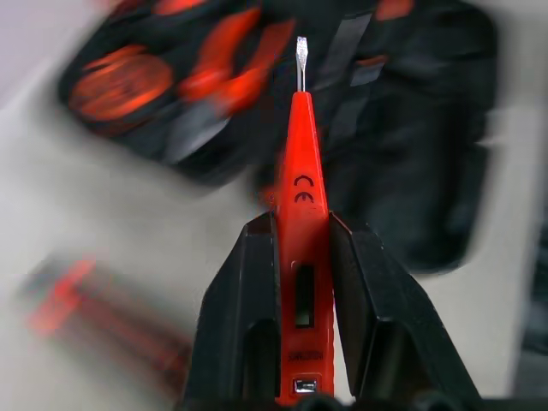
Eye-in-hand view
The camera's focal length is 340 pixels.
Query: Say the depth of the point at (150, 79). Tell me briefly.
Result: I'd estimate 24.2 cm.
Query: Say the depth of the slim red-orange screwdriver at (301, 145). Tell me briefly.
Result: I'd estimate 9.2 cm.
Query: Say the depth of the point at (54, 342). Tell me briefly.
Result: I'd estimate 18.7 cm.
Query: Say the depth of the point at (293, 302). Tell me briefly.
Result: I'd estimate 8.4 cm.
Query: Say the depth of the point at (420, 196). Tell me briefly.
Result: I'd estimate 22.2 cm.
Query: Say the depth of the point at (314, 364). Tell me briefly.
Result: I'd estimate 8.4 cm.
